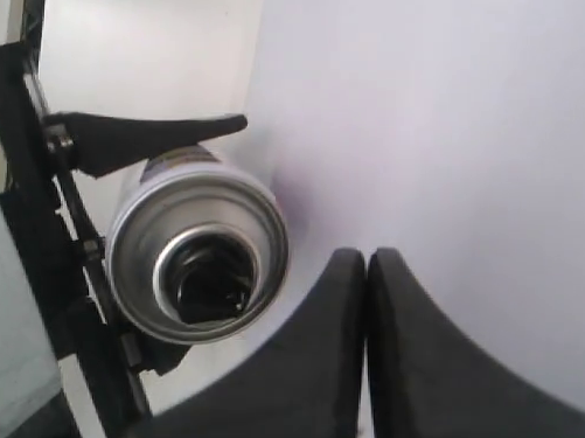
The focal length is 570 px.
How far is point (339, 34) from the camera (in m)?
0.271
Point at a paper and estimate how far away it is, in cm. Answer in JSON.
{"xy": [530, 140], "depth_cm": 19.0}
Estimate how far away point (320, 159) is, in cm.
27.8
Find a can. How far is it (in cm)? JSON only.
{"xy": [199, 235], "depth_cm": 21.4}
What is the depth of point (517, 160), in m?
0.193
